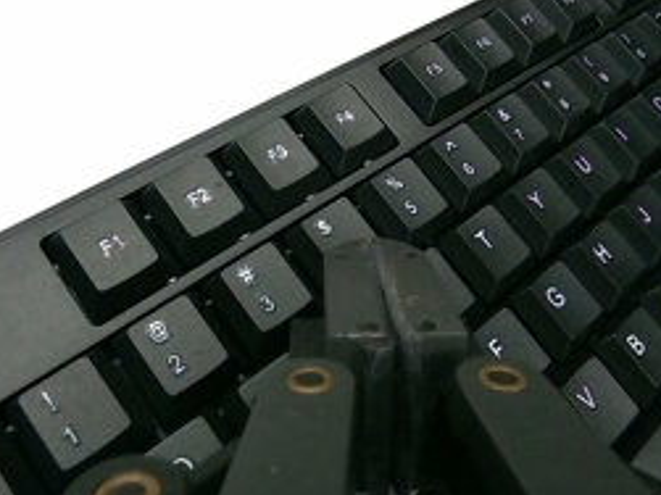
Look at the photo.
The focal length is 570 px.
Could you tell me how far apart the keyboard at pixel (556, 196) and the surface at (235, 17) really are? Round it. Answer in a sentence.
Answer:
Between the keyboard at pixel (556, 196) and the surface at (235, 17), the distance is 10 cm.
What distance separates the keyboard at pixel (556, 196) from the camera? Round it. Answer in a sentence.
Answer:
The picture puts the keyboard at pixel (556, 196) at a depth of 13 cm.
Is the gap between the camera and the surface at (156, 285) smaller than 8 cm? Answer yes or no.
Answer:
No.
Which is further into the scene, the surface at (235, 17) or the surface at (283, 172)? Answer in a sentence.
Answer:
Of the surface at (235, 17) and the surface at (283, 172), the more distant from the viewpoint is the surface at (235, 17).
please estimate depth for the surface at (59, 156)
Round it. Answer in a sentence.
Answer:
The estimated depth of the surface at (59, 156) from the camera is 13 cm.
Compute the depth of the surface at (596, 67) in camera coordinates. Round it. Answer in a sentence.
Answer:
The camera sees the surface at (596, 67) at a depth of 16 cm.
